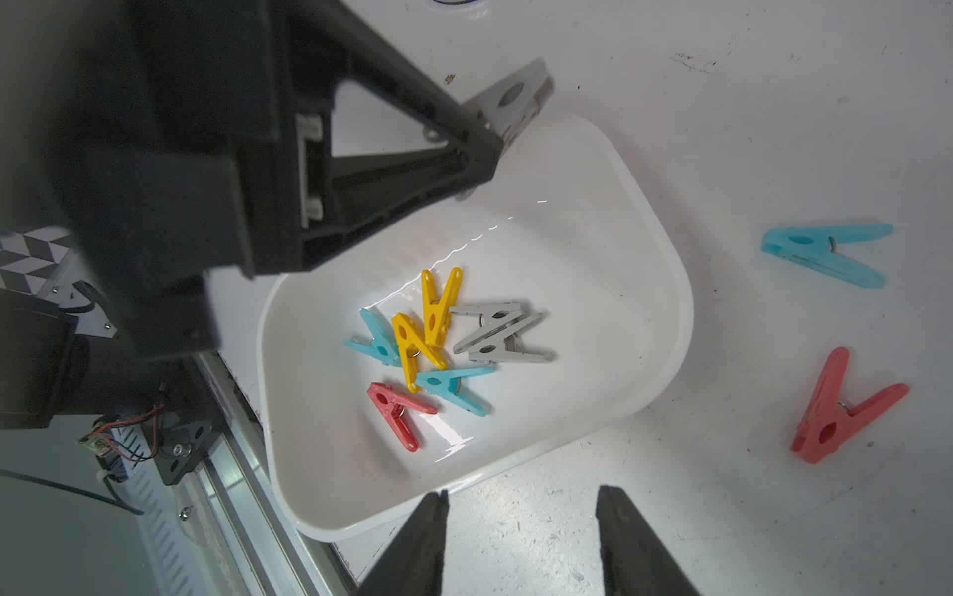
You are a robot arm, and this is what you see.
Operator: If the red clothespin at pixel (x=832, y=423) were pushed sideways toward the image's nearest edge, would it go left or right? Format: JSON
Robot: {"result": "right"}
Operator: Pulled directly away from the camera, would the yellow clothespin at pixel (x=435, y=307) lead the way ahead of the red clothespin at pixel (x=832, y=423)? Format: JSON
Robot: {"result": "yes"}
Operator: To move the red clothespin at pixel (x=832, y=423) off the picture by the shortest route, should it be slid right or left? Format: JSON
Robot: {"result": "right"}
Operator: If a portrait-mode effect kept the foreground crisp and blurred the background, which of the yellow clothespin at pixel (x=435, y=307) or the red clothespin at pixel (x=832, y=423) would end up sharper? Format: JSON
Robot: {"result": "the red clothespin"}
